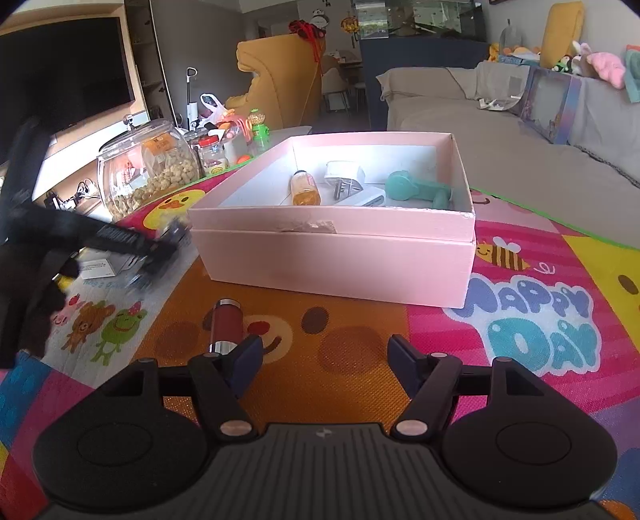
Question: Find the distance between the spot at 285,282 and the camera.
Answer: about 21.4 cm

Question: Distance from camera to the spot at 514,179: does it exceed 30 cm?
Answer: yes

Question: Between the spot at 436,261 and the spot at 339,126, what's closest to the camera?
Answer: the spot at 436,261

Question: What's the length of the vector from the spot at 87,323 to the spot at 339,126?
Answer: about 306.6 cm

